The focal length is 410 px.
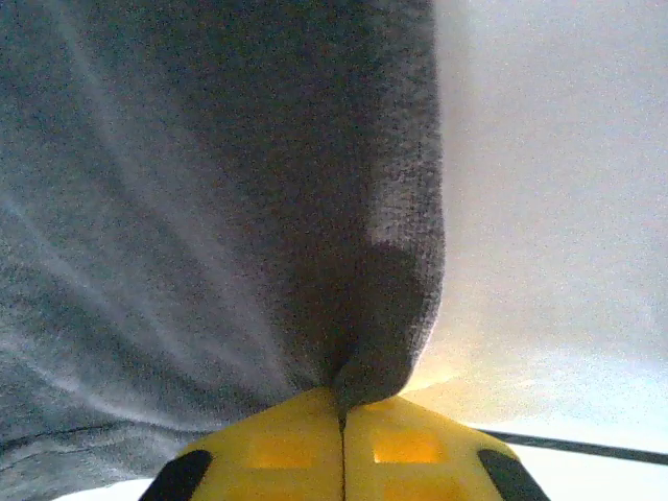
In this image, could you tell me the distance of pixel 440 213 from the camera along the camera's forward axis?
7.5 centimetres

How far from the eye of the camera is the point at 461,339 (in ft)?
0.294

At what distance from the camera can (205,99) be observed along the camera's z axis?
0.245ft

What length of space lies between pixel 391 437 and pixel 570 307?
4.3 centimetres

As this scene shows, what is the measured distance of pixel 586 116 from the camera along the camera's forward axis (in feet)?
0.200

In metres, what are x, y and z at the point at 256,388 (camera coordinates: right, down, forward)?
(-0.021, 0.037, 0.112)

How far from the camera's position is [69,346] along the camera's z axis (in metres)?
0.116

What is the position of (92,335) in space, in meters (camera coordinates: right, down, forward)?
(-0.068, 0.023, 0.115)

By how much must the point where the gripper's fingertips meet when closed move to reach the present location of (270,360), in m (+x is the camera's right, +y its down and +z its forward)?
(-0.018, -0.008, 0.012)

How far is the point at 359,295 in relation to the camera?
0.087m

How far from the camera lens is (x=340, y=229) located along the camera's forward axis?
82 millimetres

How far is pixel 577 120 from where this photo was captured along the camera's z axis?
62mm

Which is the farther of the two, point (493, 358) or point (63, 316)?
point (63, 316)

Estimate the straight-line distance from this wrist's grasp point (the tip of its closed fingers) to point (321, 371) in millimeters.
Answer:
10

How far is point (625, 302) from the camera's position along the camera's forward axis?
7.6cm

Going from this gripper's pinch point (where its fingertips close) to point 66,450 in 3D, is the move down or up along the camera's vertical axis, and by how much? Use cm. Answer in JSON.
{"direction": "down", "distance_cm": 3.4}

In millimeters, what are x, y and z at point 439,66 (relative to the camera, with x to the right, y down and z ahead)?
(16, -28, 62)

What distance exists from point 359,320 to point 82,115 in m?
0.071

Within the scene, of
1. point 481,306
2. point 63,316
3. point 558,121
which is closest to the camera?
point 558,121

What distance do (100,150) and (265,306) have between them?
0.158ft

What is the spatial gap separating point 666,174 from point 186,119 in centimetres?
8.2

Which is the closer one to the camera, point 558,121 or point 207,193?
point 558,121

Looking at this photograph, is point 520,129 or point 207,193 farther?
point 207,193

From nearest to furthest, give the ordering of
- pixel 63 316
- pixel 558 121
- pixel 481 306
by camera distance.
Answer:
pixel 558 121
pixel 481 306
pixel 63 316

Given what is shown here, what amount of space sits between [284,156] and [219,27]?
24 millimetres

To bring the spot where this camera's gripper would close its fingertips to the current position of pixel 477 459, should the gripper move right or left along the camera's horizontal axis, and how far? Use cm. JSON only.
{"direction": "right", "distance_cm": 1.9}

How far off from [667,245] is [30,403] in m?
0.172
